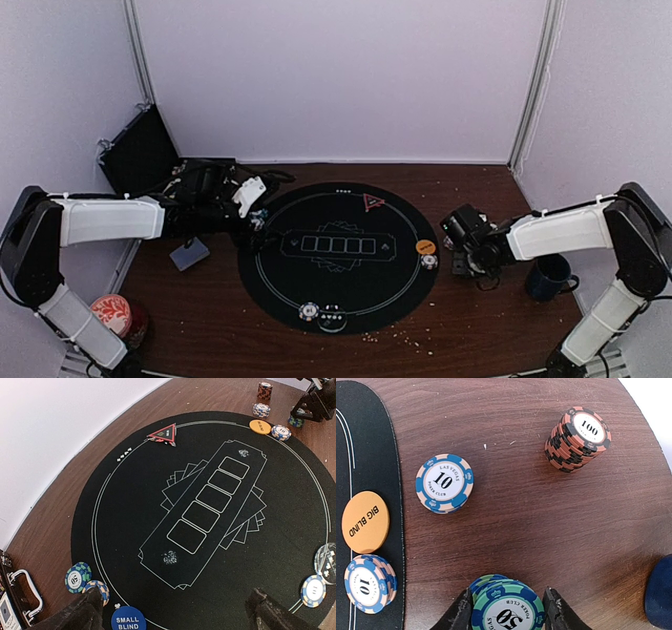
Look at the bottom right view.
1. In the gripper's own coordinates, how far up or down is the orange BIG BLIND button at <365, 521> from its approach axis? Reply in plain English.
The TCP, moving up or down in the tool frame to center on the orange BIG BLIND button at <365, 521>, needs to go 3.1 centimeters up.
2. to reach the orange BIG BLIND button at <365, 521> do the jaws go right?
No.
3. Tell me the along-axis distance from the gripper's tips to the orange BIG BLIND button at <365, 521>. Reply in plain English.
The remaining forward travel before the fingers are even with the orange BIG BLIND button at <365, 521> is 2.7 centimeters.
